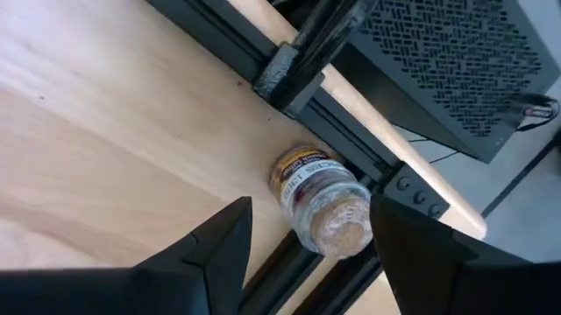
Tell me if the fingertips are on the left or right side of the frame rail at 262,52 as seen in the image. right
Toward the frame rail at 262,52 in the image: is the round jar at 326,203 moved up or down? up
